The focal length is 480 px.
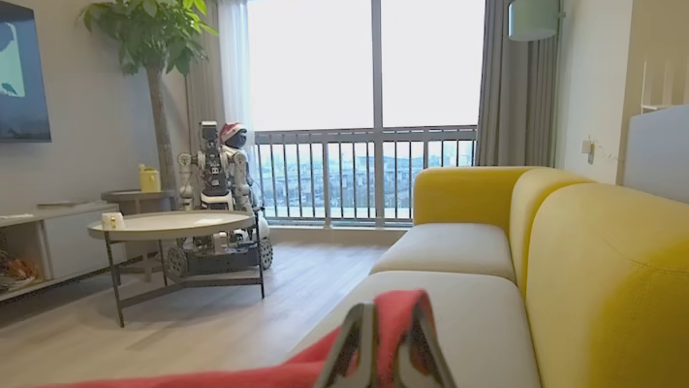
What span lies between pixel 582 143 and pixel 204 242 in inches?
93.44

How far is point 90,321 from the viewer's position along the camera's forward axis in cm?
234.9

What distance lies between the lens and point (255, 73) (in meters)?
4.40

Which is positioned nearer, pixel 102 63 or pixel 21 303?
pixel 21 303

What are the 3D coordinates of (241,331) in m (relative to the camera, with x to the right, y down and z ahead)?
(-0.463, 0.617, 2.131)

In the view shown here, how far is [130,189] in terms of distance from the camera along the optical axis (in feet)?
11.72

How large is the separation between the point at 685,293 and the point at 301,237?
381.4 cm

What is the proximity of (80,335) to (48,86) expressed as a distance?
5.249 ft

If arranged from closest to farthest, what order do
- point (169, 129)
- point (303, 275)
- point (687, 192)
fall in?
1. point (687, 192)
2. point (303, 275)
3. point (169, 129)

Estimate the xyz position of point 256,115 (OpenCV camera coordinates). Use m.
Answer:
(-0.759, -0.661, 4.431)

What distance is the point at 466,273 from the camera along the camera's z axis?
1.75 m

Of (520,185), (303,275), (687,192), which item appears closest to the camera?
(687,192)

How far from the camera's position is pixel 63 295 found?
111.12 inches

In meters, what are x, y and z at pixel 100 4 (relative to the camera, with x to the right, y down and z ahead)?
(-1.507, -1.157, 3.293)

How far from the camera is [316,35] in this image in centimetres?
422.4

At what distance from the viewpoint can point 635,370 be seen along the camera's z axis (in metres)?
0.52

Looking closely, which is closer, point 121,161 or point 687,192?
point 687,192

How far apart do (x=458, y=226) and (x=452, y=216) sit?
33.2 cm

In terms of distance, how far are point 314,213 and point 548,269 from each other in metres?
3.38

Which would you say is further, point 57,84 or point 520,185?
point 57,84

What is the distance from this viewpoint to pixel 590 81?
2266 millimetres

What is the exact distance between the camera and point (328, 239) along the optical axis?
4.17 metres

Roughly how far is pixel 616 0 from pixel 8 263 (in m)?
3.02
